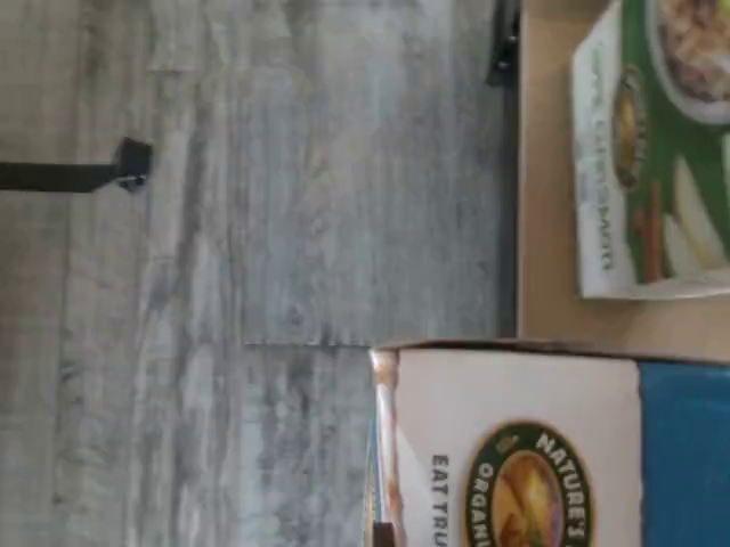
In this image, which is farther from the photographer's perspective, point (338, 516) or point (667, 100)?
point (338, 516)

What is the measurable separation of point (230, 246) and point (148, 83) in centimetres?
12.3

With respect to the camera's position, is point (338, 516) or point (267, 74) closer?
point (338, 516)

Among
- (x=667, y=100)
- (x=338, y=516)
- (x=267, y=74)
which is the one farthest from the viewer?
(x=267, y=74)

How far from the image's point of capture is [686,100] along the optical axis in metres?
0.227

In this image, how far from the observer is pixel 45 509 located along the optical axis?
16.96 inches

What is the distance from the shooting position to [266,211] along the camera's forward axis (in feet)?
1.458

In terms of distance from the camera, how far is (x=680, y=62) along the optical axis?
0.230m

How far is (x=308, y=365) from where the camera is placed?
434 millimetres

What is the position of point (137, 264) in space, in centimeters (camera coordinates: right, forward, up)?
(-15.3, 44.4, 1.4)

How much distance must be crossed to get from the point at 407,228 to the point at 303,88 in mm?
115

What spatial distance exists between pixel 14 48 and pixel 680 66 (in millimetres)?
424

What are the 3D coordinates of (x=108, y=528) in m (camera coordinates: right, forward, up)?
(-0.164, 0.428, -0.150)

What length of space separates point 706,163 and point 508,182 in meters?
0.229

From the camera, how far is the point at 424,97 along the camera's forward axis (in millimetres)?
450

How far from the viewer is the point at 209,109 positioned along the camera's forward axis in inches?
17.84

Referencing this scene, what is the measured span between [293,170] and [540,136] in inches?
6.43

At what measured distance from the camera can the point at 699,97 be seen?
0.217 metres

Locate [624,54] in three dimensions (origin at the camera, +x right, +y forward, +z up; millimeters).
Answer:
(101, 279, 93)

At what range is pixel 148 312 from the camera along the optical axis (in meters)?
0.441

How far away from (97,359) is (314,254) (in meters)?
0.152

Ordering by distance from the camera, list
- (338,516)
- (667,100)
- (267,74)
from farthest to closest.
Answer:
(267,74) > (338,516) > (667,100)

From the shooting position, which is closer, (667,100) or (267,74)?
(667,100)
